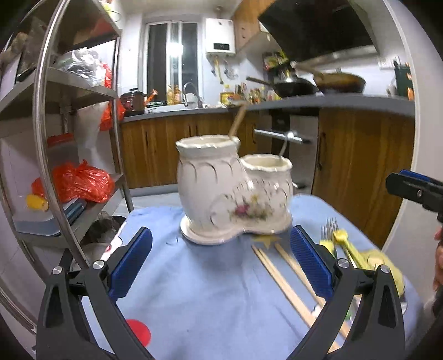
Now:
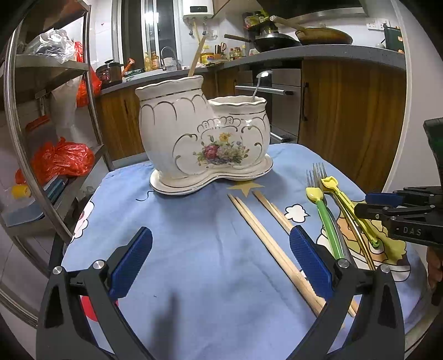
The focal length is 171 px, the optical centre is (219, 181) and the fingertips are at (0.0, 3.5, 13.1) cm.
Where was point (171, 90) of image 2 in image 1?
[213, 153]
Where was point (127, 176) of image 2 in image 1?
[156, 218]
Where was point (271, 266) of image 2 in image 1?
[287, 308]
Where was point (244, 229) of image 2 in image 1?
[265, 277]
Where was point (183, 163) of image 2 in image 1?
[217, 219]
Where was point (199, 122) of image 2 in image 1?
[235, 184]
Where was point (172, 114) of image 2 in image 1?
[213, 175]
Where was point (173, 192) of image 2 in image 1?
[203, 241]
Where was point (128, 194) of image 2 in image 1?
[157, 236]
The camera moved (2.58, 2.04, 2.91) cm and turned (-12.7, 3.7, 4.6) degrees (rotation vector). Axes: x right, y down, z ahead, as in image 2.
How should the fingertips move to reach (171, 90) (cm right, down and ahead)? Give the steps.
In image 1: (213, 153)
Lens distortion: too large to triangulate
Estimated depth: about 15.2 cm
Right of the camera: about -4.9 cm
Down from the camera: about -9.3 cm
From the fingertips = (right, down, depth) - fingertips = (-4.9, -9.3, 15.2) - (0.0, 3.5, 13.1) = (-4.9, -12.8, 2.1) cm
Between the fingers? no
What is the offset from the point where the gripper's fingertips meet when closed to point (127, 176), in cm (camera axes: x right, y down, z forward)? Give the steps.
In image 1: (156, 218)
Lens distortion: too large to triangulate
Estimated depth: about 26.9 cm
Right of the camera: about -16.1 cm
Down from the camera: about -1.0 cm
From the fingertips = (right, down, depth) - fingertips = (-16.1, -1.0, 26.9) - (0.0, 3.5, 13.1) = (-16.1, -4.5, 13.8) cm
Between the fingers? no
